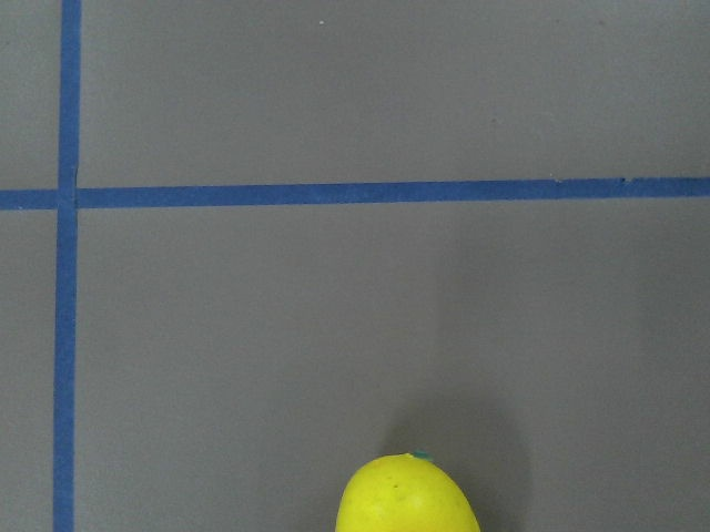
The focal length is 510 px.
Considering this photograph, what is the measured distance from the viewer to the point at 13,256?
0.25 m

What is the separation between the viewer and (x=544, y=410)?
24.0cm

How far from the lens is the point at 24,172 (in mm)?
251

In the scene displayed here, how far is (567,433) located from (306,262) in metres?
0.15

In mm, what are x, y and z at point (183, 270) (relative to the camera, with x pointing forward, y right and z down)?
(247, -82, 1)

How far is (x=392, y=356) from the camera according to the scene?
243 millimetres

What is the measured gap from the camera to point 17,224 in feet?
0.82

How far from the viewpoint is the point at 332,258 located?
0.807 feet

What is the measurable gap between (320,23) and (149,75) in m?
0.09

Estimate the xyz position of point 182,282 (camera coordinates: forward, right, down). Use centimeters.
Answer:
(24.7, -8.3, 0.7)

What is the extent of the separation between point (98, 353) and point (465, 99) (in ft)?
0.70

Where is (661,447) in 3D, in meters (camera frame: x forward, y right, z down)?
(0.238, 0.142, 0.083)

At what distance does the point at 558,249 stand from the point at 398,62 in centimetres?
11.8

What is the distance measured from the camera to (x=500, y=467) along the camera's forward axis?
23.9cm

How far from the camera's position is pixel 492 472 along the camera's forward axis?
0.24 metres

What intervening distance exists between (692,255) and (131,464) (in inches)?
11.16

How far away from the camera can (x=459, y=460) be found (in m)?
0.24

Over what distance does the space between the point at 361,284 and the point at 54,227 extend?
0.15 meters
